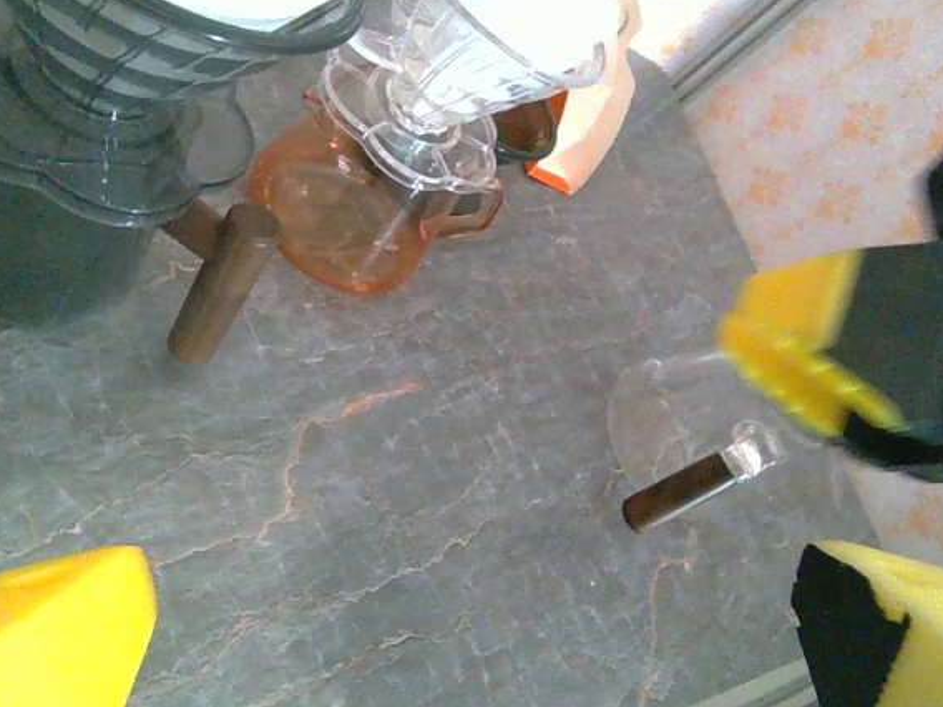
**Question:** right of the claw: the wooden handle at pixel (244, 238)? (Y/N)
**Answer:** N

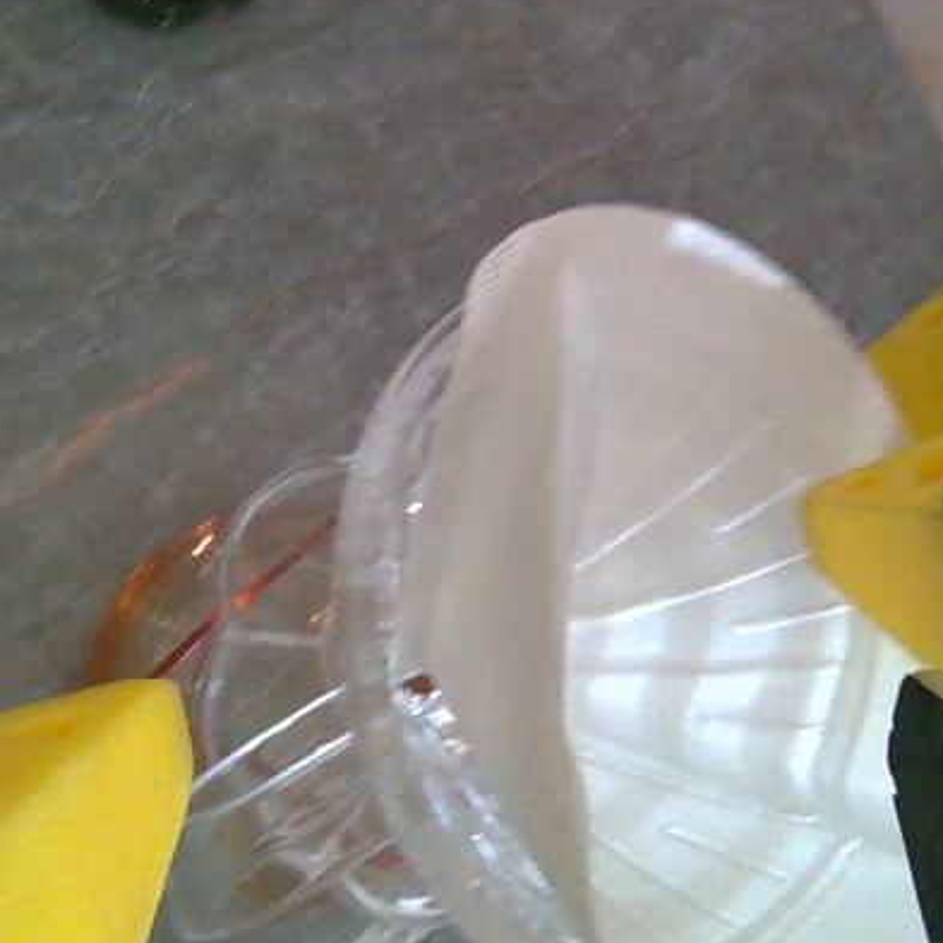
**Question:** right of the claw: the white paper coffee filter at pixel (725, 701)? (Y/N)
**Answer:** Y

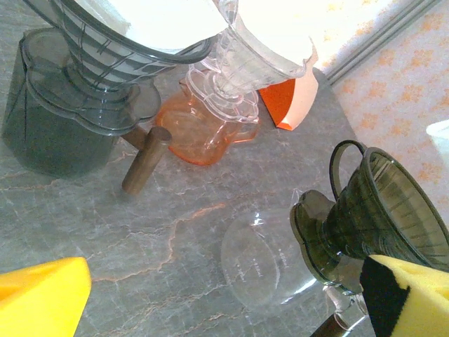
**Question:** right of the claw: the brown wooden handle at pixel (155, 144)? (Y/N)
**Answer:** N

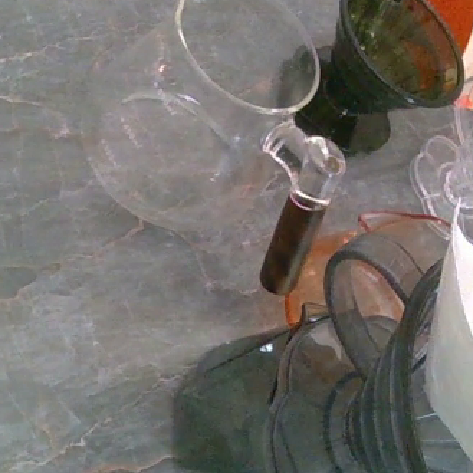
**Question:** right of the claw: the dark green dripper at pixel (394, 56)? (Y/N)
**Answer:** Y

